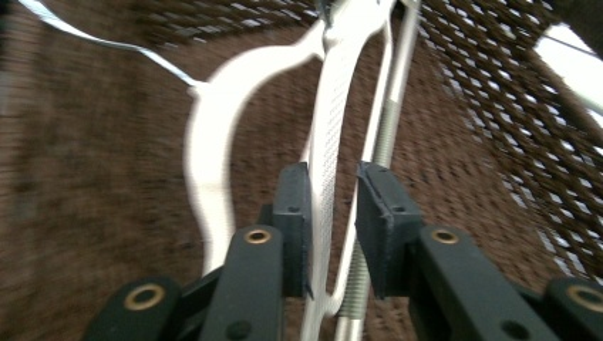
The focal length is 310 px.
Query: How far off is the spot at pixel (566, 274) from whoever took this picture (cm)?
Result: 19.7 cm.
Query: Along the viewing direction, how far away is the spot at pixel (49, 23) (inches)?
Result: 4.9 in.
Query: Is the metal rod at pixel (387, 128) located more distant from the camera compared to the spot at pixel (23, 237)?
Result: Yes.
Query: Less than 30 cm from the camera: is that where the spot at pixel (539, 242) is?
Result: Yes.
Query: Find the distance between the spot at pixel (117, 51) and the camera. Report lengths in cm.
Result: 19.7 cm.
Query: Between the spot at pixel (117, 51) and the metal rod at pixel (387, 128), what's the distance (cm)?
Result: 19.5 cm.
